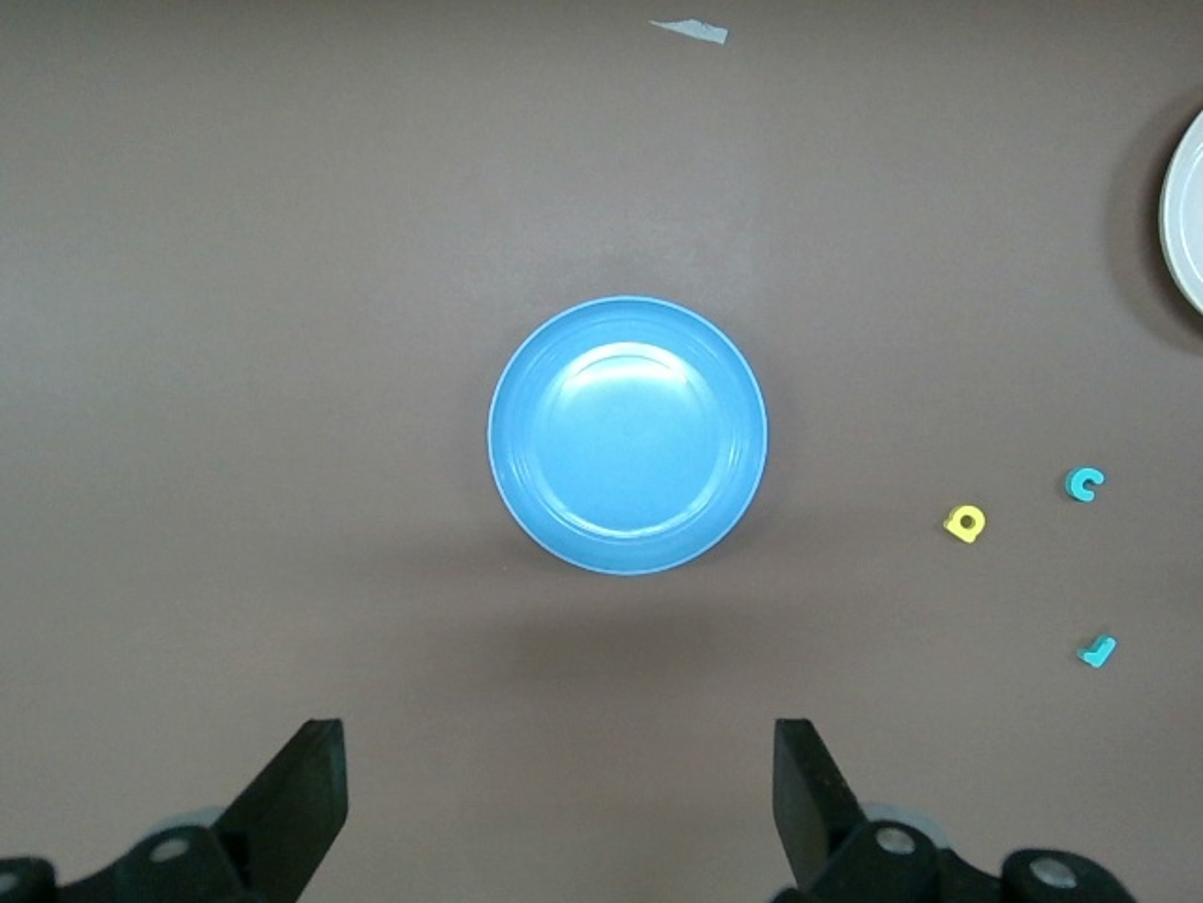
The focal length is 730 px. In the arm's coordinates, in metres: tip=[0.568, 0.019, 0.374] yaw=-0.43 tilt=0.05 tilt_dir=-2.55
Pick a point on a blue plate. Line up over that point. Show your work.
Blue plate: at (626, 435)
Spot straight below the gripper: (606, 478)
Gap right in the picture ≈ 0.015 m
Gap up in the picture ≈ 0.031 m
Picture right, in the arm's axes = (cos(yaw), sin(yaw)) = (cos(-0.43), sin(-0.43)) = (0.909, -0.417)
Picture up, in the arm's axes = (-sin(yaw), cos(yaw)) = (0.417, 0.909)
Move = gap right × picture right + gap up × picture up = 0.015 × (0.909, -0.417) + 0.031 × (0.417, 0.909) = (0.027, 0.022) m
Target = tip + move = (0.568, 0.019) + (0.027, 0.022) = (0.595, 0.041) m
Length of the move = √(0.027² + 0.022²) = 0.035 m
Lined up before moving (within 0.02 m)? 0.035 ≥ 0.02, so no
